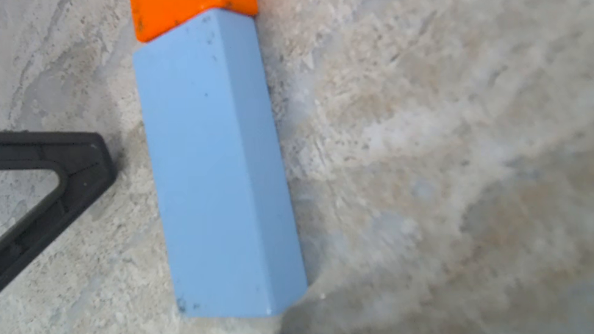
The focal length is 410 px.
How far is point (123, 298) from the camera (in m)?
0.130
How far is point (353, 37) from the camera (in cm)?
8.5
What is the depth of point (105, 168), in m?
0.120
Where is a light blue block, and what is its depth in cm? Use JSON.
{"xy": [225, 204], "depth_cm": 8.7}
